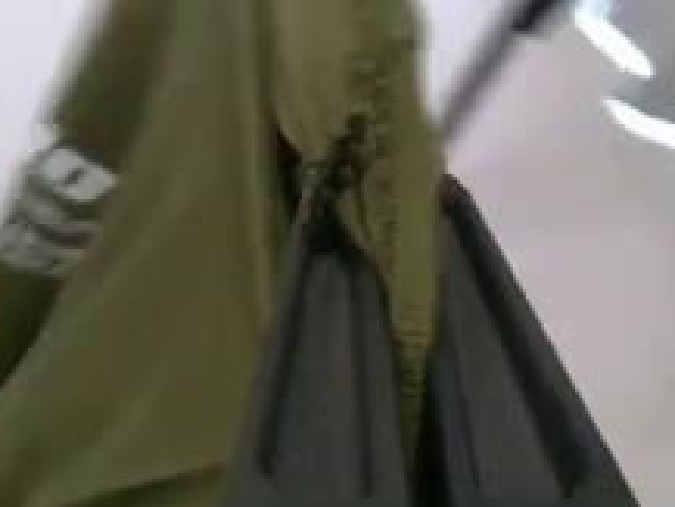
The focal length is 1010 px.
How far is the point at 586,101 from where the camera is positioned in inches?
65.64

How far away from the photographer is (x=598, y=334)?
4.613ft

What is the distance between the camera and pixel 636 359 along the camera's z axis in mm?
1402

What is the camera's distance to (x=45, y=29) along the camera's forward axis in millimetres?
1328

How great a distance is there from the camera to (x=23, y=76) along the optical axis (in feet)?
4.183

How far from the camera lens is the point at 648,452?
52.09 inches
